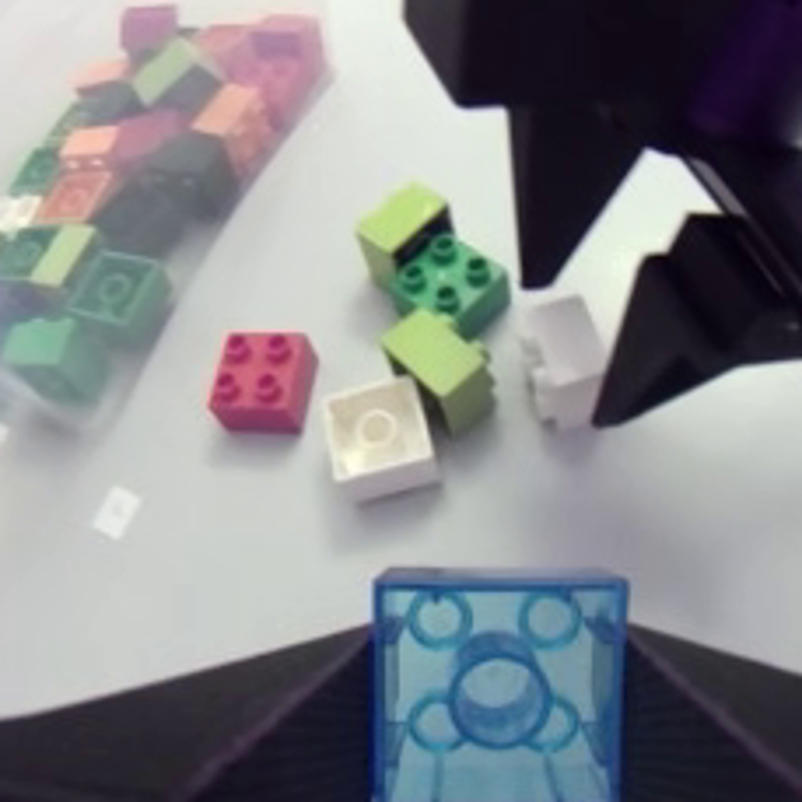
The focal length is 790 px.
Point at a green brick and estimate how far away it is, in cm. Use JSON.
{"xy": [446, 362], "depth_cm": 25.0}
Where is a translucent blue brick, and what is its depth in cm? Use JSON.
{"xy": [495, 635], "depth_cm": 9.7}
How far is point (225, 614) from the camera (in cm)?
25.2
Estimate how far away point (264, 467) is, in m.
0.276
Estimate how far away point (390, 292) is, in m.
0.292
